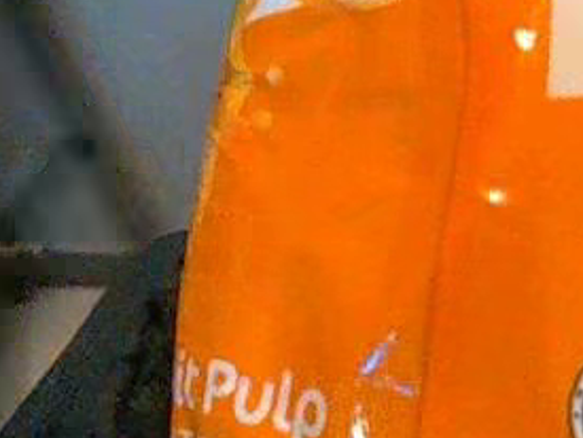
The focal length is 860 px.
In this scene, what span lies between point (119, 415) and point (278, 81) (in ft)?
0.090

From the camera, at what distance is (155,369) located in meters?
0.071

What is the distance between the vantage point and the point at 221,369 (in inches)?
2.51

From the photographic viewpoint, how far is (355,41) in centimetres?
6.2

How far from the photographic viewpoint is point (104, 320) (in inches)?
2.95

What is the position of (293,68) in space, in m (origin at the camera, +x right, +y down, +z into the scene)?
(0.000, -0.011, 0.064)

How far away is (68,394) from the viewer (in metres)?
0.068

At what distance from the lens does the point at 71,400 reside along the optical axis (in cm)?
6.7

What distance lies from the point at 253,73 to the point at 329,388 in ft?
0.081

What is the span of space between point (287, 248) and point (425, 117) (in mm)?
14

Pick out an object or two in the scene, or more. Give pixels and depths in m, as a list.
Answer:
- bottle [495, 189]: 0.057 m

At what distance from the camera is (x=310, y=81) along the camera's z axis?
63 mm

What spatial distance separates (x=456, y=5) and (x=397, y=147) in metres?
0.011

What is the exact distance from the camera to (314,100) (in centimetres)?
6.3

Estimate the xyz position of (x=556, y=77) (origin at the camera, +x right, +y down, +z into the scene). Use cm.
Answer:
(1.8, -1.0, 5.7)
